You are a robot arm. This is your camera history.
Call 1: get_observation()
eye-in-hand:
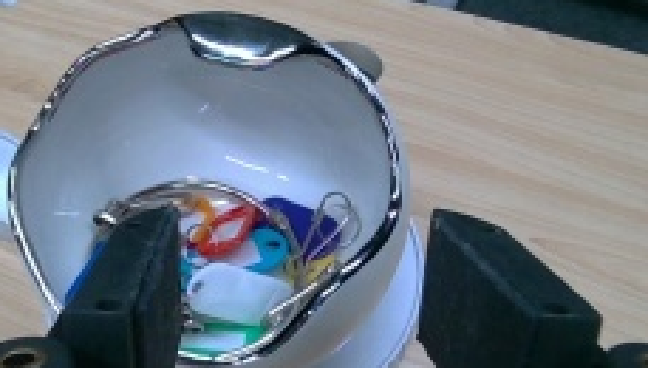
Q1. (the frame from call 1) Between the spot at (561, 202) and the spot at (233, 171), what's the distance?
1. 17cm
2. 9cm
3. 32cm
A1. 1

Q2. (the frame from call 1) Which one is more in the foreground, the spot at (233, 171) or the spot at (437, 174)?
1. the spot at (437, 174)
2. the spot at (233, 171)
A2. 2

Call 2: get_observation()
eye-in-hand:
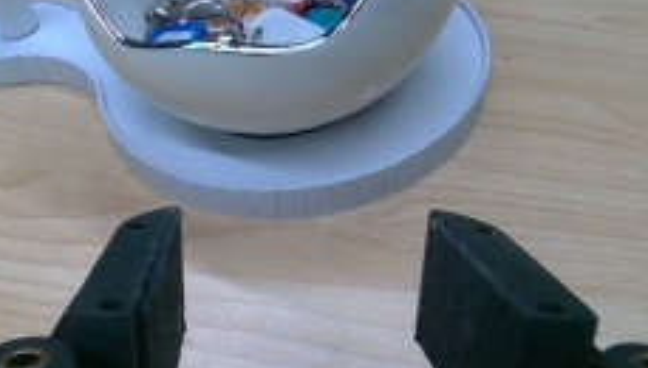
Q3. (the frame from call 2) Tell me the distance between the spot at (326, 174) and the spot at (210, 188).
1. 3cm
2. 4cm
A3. 2

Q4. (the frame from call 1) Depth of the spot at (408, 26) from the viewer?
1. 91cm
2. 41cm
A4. 2

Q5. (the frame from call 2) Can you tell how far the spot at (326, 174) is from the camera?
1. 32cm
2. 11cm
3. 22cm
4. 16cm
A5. 3

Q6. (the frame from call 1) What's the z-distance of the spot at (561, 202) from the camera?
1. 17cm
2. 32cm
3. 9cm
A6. 2

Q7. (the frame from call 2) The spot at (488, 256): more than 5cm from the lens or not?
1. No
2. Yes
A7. 2

